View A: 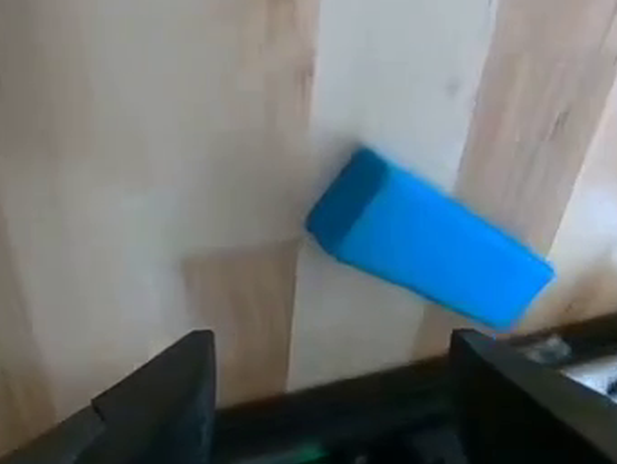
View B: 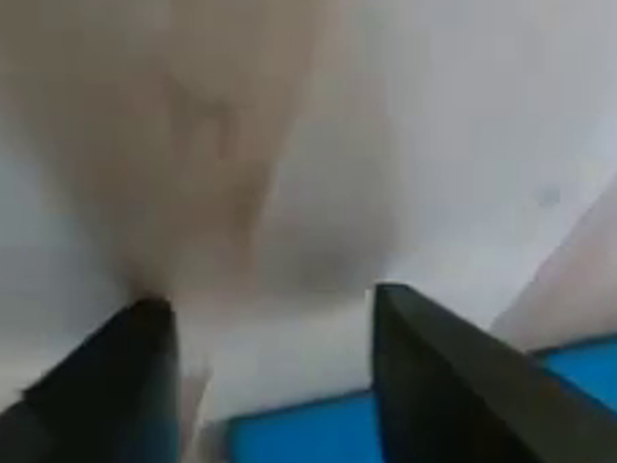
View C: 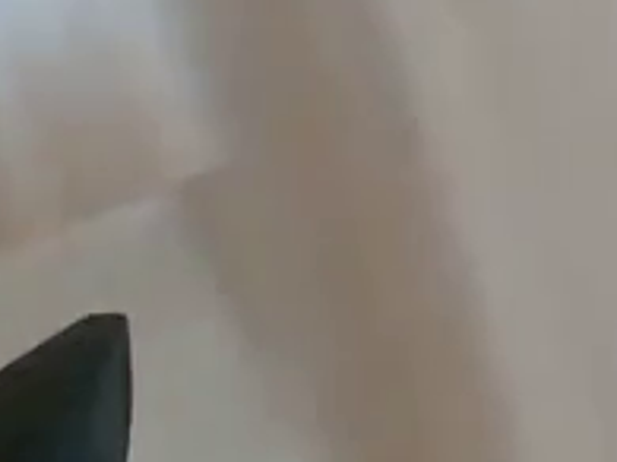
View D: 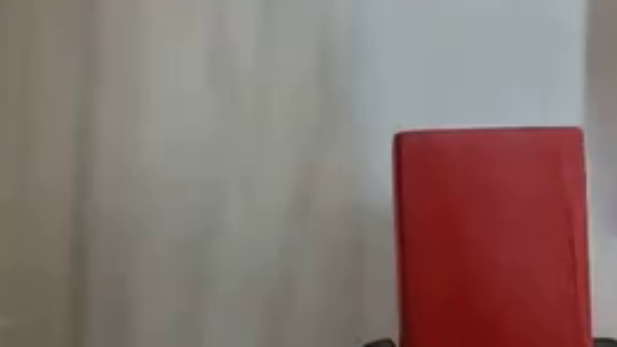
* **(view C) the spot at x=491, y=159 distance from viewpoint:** 19 centimetres
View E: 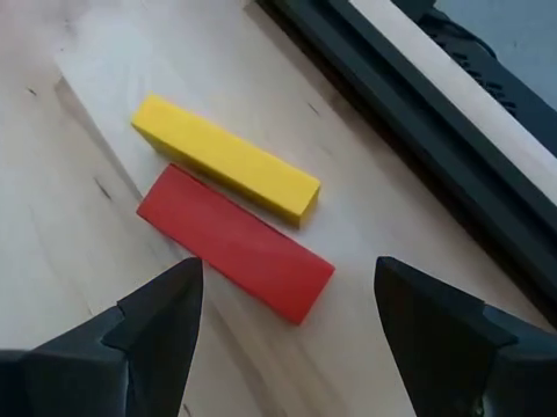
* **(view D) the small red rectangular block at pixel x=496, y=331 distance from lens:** 9 centimetres
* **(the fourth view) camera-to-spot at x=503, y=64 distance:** 15 centimetres
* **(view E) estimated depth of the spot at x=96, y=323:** 6 centimetres
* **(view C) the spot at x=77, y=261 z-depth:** 15 centimetres
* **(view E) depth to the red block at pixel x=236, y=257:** 14 centimetres
